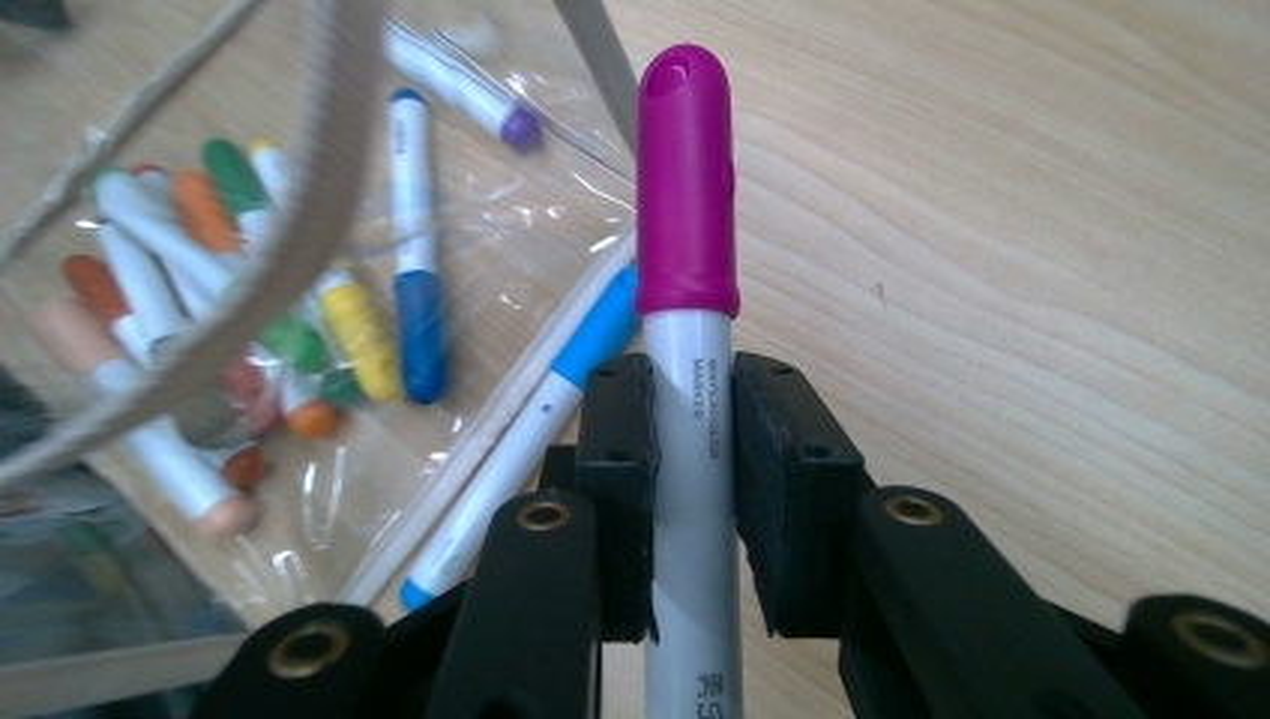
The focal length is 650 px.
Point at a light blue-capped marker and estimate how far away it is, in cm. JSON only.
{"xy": [417, 286], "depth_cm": 23.2}
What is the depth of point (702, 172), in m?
0.11
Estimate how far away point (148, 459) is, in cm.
23.3
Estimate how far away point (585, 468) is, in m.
0.08
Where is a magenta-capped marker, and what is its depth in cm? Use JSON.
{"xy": [684, 190], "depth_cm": 11.2}
